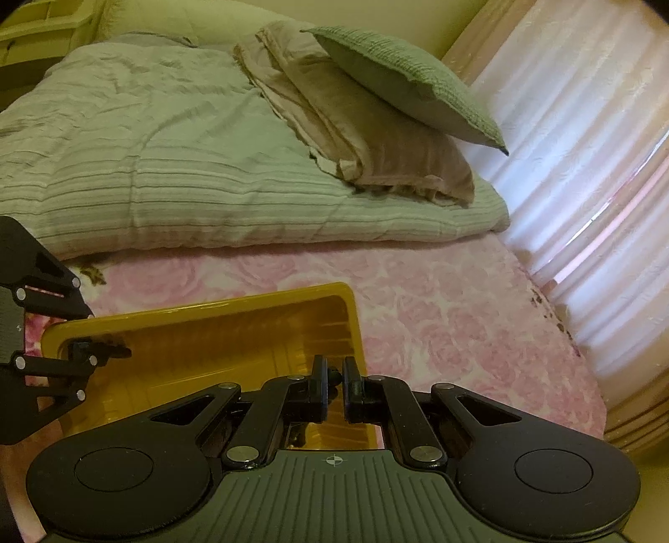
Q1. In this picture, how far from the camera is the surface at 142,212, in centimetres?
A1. Roughly 30.6 centimetres.

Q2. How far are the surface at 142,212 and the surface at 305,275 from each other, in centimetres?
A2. Roughly 26.1 centimetres.

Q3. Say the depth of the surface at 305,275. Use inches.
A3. Roughly 19.0 inches.

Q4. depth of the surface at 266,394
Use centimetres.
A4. Roughly 8.4 centimetres.

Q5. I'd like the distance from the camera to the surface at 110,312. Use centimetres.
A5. Roughly 28.8 centimetres.

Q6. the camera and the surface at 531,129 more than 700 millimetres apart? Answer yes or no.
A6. Yes.

